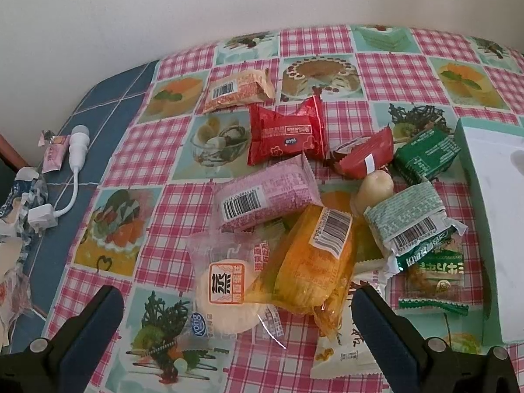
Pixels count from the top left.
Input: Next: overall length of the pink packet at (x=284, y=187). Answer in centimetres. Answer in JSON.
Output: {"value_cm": 9.6}
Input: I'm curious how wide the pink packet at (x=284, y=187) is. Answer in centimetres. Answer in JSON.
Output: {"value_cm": 4.3}
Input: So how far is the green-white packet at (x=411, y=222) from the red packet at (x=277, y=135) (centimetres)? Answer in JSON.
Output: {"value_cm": 15.2}
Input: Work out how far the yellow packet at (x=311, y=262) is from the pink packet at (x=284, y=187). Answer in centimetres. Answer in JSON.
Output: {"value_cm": 7.9}
